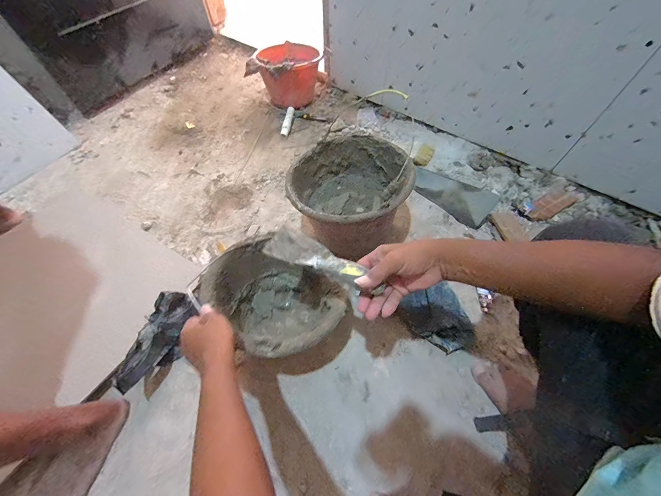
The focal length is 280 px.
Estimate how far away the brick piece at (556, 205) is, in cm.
81.0
